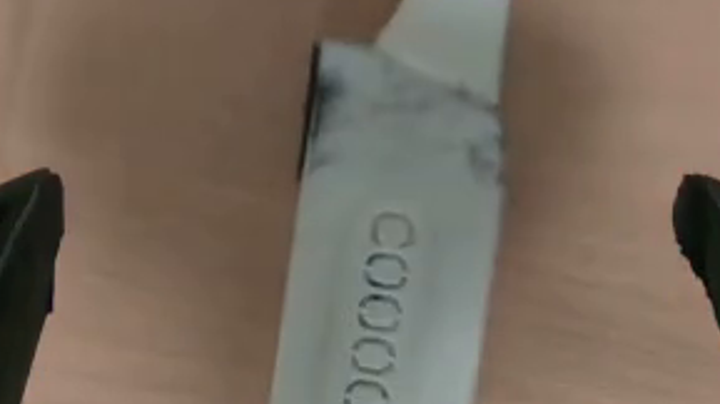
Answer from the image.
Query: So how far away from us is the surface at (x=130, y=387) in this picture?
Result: 184 mm.
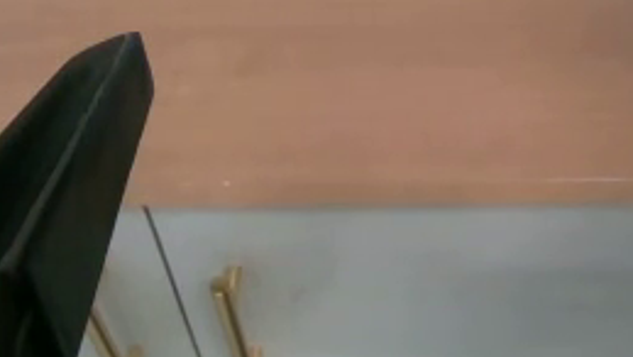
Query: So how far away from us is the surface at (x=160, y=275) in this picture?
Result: 451 mm.
